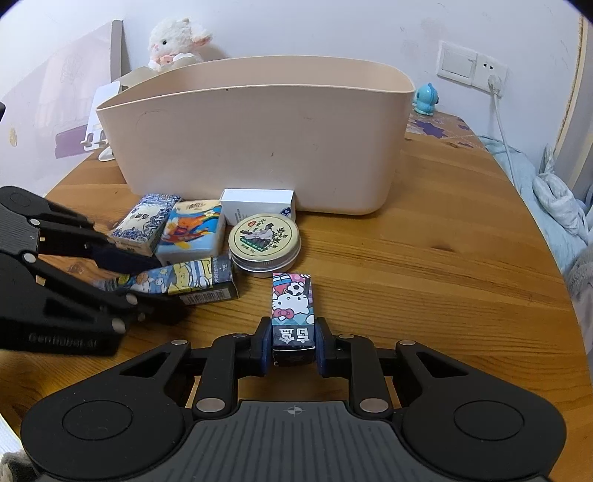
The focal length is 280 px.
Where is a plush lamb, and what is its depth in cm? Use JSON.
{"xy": [174, 40], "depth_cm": 39.7}
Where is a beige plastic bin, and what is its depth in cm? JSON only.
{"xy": [318, 128], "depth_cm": 17.0}
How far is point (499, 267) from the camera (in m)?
0.20
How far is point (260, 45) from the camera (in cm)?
47.9
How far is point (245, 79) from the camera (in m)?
0.31
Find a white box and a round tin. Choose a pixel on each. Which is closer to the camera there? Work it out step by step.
White box: pixel (239, 203), depth ≈ 21.5 cm
Round tin: pixel (264, 243), depth ≈ 19.4 cm
Comparison: 19.4 < 21.5
Closer to the camera: round tin
